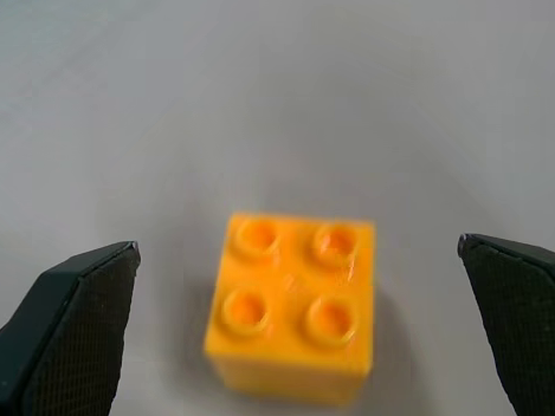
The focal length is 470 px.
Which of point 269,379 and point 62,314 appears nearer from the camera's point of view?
point 62,314

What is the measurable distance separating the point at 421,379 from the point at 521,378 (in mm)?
38

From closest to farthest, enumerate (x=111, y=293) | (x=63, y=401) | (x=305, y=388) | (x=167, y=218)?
(x=63, y=401) < (x=111, y=293) < (x=305, y=388) < (x=167, y=218)

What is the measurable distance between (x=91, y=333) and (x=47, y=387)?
0.046ft

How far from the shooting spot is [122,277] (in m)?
0.092

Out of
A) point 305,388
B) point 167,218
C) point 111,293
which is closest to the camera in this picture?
point 111,293

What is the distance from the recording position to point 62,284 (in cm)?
7.0

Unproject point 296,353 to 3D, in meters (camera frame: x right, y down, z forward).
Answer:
(0.004, 0.029, 0.093)

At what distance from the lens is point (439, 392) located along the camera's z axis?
11.1 cm

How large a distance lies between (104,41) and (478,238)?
174 millimetres

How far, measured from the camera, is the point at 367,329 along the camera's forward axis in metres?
0.096

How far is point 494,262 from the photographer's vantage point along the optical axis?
0.289 ft

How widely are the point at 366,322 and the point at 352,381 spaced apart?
1.3 cm

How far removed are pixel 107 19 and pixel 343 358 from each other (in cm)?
18.6

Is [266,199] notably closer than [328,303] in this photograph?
No

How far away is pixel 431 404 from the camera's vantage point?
0.111 metres

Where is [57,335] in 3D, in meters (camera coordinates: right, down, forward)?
(-0.030, 0.017, 0.061)

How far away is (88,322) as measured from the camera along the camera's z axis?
70mm

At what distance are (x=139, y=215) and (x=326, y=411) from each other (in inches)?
3.20

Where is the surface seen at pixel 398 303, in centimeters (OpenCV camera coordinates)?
(3.2, 2.5, 12.3)

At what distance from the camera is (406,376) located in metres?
0.115

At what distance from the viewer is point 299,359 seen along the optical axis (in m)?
0.092

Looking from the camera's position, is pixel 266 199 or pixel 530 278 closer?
pixel 530 278
